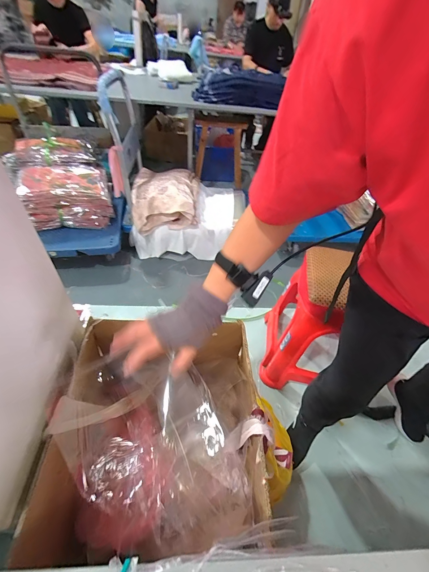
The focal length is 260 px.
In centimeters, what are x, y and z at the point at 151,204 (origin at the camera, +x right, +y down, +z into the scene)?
(-33.2, -42.4, 136.6)

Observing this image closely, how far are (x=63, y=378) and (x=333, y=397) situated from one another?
59.4 cm

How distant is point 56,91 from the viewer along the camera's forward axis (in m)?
1.433

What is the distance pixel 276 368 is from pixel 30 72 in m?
2.026

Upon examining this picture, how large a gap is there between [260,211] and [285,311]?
1.078 meters

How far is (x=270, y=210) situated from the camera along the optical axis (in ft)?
1.120

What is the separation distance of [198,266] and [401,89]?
1.426 metres

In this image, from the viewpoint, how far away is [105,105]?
1181mm

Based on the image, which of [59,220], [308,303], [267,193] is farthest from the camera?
[59,220]

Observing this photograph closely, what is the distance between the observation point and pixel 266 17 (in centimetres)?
204.6

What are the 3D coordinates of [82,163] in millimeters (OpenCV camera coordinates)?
(-712, -664, 1414)

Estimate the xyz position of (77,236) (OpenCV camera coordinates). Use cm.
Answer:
(-71.7, -25.7, 136.3)

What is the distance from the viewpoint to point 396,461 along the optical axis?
37.52 inches

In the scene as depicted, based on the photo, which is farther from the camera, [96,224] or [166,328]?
[96,224]

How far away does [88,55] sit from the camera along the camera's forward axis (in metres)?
2.030

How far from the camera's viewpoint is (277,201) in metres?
0.322

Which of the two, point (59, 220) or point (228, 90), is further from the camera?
point (228, 90)

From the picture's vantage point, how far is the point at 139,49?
2.154 m

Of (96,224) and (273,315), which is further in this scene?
(96,224)

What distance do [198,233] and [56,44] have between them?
1.480 m

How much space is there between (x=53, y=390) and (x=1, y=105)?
7.338 ft

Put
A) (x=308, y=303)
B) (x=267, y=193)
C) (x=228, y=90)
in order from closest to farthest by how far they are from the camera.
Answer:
1. (x=267, y=193)
2. (x=308, y=303)
3. (x=228, y=90)

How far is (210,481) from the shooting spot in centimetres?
57.9
